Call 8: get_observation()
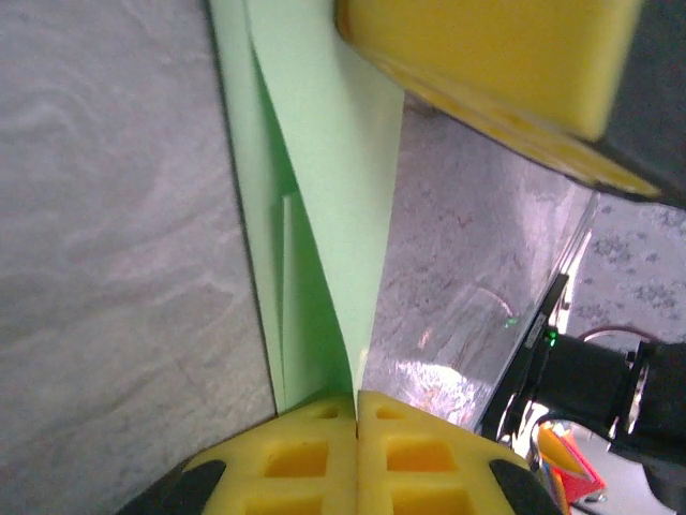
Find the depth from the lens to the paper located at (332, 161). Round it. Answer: 0.07 m
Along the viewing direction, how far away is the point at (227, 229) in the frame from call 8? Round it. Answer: 0.06 m
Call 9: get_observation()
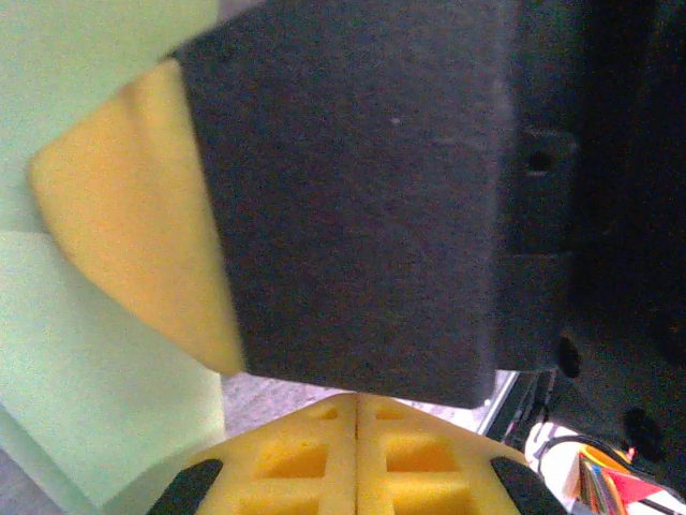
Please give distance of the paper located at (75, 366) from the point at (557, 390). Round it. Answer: 0.31 m
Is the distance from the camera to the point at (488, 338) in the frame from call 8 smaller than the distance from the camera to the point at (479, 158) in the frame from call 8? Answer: nope
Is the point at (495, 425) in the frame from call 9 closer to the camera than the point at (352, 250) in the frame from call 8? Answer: nope
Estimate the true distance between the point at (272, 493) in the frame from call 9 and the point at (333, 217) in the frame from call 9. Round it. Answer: 0.04 m
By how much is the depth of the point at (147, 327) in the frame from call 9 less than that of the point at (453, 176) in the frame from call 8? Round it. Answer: 0.04 m
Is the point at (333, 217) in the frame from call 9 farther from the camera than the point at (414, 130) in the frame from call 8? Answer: nope
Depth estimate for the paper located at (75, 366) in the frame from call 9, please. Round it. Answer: 0.07 m
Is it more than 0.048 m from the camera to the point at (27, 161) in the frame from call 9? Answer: yep
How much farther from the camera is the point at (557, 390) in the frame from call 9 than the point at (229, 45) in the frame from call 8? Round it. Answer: 0.25 m
